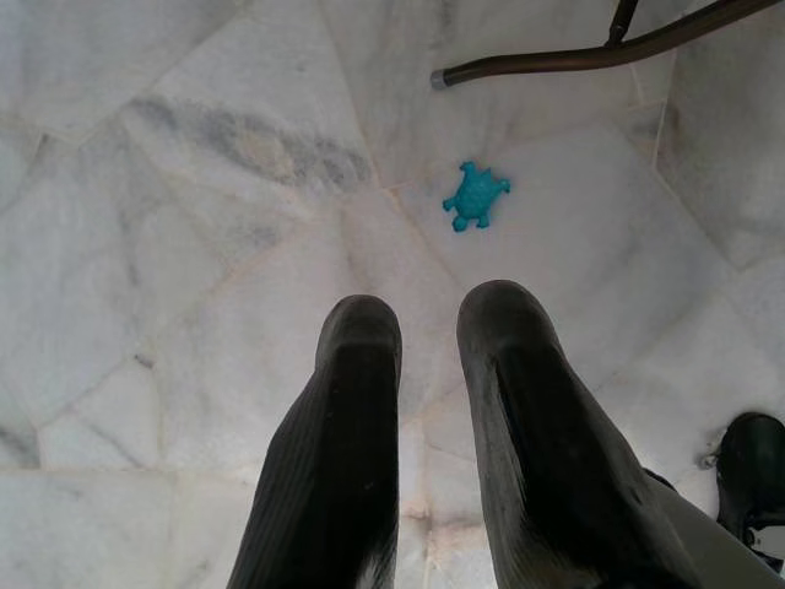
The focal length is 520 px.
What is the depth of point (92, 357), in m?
0.790
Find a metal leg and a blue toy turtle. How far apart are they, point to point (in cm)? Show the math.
Metal leg: at (590, 55), depth ≈ 53.8 cm
Blue toy turtle: at (475, 194), depth ≈ 68.5 cm
Difference in the image plane ≈ 15.3 cm
Depth difference = 68.5 - 53.8 = 14.7 cm
Total distance = √(difference in the image plane² + depth difference²) = √(15.3² + 14.7²) = 21.2 cm
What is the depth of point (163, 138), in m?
0.784
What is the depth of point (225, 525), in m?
0.747
